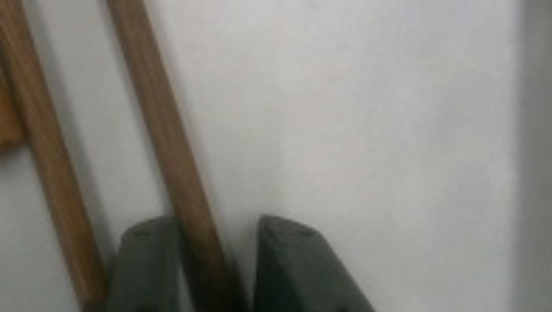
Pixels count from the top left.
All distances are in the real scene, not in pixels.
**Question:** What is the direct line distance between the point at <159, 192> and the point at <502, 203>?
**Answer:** 0.062m or so.

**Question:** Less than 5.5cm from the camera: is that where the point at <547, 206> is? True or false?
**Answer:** false

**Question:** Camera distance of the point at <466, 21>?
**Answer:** I'd say 0.115m.

